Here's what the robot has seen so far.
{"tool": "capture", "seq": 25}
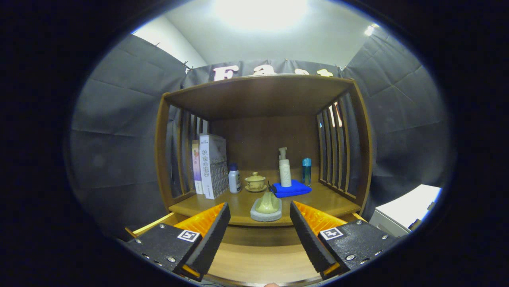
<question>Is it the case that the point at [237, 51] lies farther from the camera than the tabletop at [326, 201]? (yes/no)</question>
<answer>Yes.</answer>
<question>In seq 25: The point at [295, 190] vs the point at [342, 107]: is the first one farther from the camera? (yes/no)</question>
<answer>Yes.</answer>
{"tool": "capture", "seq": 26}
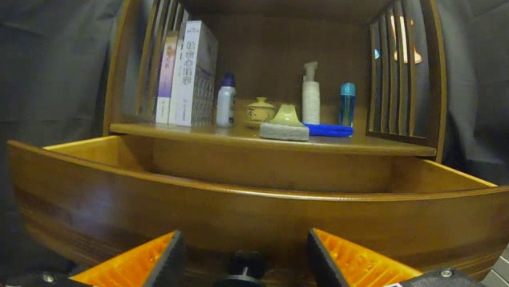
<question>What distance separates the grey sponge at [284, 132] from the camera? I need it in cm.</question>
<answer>Around 38.4 cm.</answer>
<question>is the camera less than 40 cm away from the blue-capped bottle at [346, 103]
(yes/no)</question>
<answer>No.</answer>
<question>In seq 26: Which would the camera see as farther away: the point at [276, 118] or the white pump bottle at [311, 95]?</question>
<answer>The white pump bottle at [311, 95].</answer>
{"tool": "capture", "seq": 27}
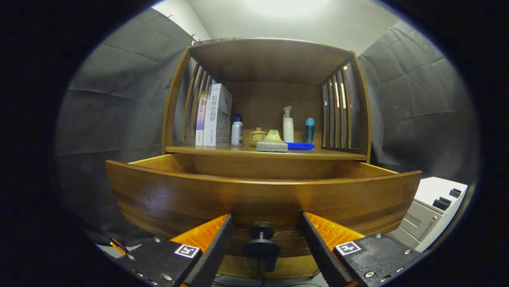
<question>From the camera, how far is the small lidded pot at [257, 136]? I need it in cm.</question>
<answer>Around 55.7 cm.</answer>
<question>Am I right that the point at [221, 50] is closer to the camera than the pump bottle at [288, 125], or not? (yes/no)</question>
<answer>Yes.</answer>
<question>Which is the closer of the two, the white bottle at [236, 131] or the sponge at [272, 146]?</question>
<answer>The sponge.</answer>
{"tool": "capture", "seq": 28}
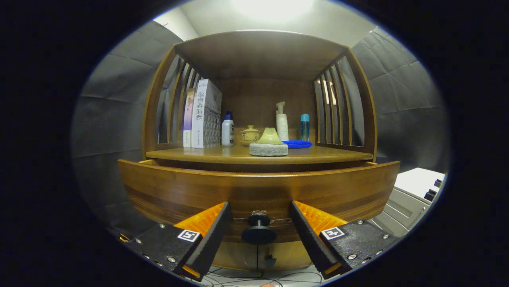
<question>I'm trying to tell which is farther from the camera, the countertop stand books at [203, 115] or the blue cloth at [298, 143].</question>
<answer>The blue cloth.</answer>
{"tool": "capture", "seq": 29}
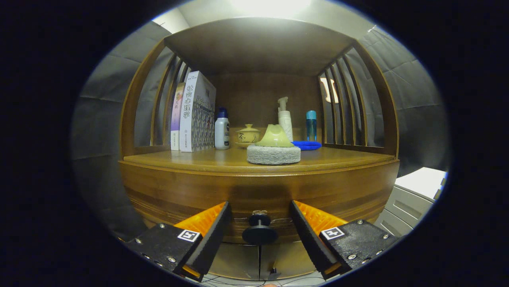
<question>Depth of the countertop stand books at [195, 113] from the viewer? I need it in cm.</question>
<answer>Around 29.8 cm.</answer>
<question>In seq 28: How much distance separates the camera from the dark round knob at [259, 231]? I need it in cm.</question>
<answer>Around 10.5 cm.</answer>
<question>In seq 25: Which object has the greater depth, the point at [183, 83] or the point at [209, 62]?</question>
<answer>The point at [209, 62].</answer>
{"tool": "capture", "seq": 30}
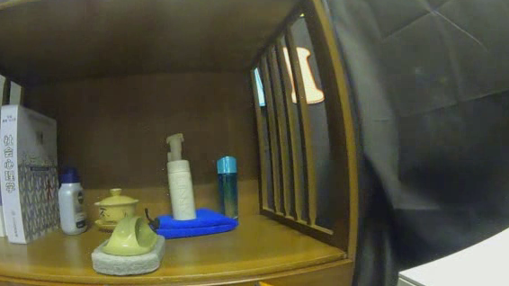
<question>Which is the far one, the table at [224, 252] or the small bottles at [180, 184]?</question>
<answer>The small bottles.</answer>
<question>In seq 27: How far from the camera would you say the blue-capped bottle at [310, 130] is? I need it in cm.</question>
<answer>Around 57.2 cm.</answer>
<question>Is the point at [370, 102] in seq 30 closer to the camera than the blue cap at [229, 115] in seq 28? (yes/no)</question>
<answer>No.</answer>
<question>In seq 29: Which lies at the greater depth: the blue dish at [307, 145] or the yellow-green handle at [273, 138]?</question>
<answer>The blue dish.</answer>
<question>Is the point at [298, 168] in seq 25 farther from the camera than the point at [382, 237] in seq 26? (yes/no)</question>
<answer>Yes.</answer>
